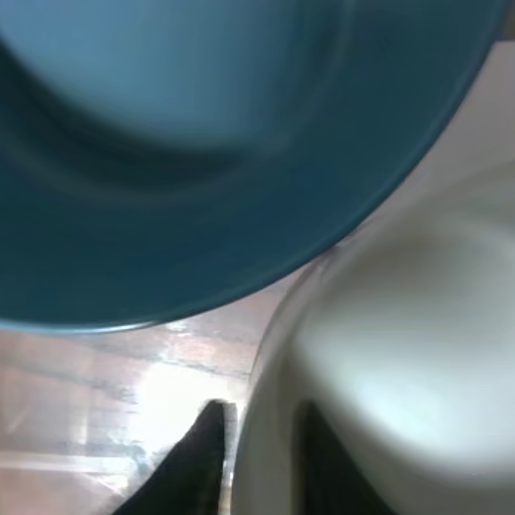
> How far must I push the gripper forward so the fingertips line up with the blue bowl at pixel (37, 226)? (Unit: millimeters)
44mm in the pointing direction.
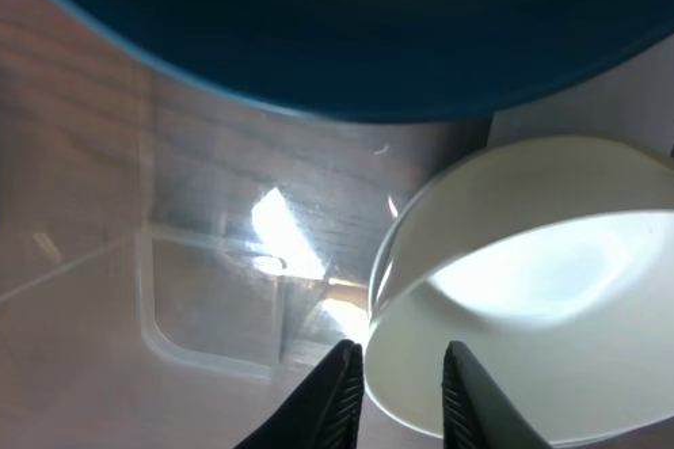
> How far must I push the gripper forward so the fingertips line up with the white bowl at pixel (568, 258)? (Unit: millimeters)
92mm in the pointing direction.
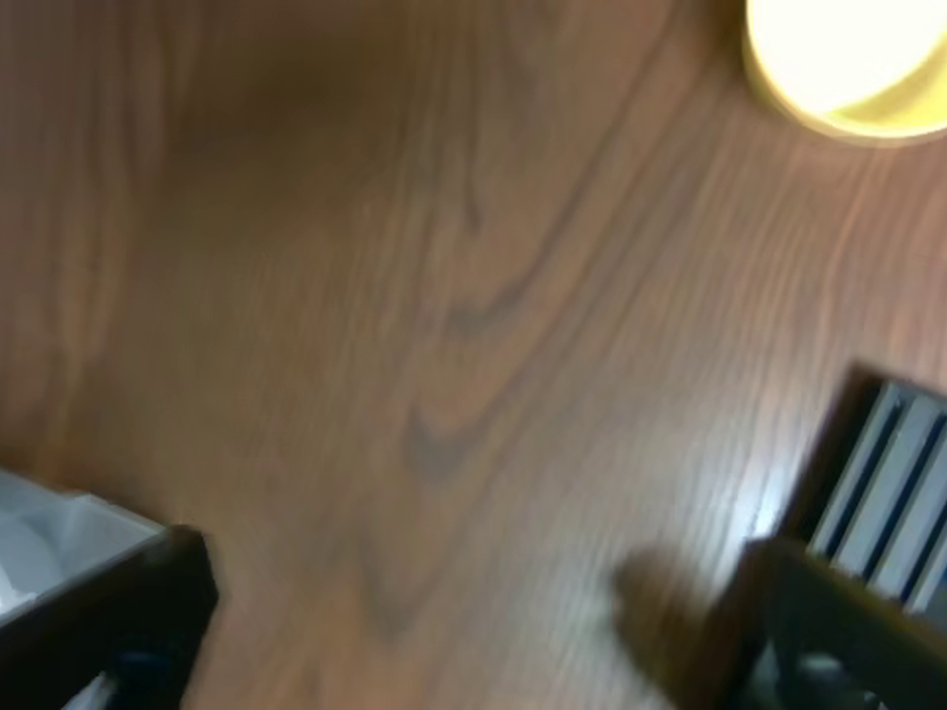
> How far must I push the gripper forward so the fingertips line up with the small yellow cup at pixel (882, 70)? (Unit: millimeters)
264mm in the pointing direction.
